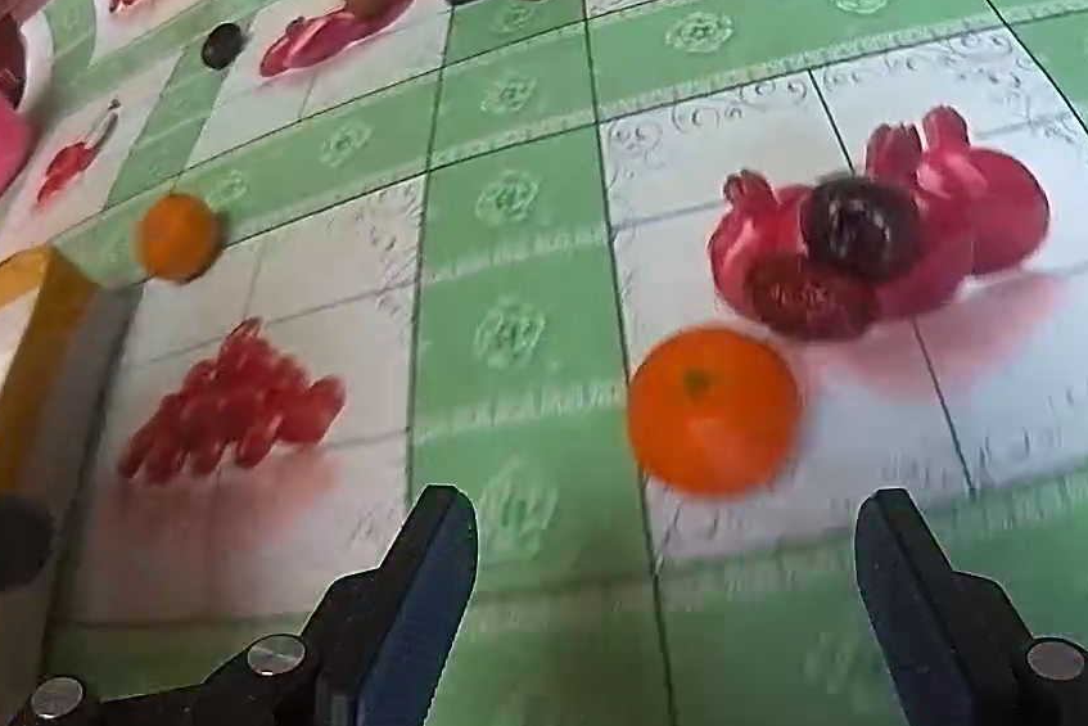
Ignore everything else; how wide is the orange? Answer: 3.4 centimeters
What's the distance to the orange from the camera position? Answer: 14.6 centimeters
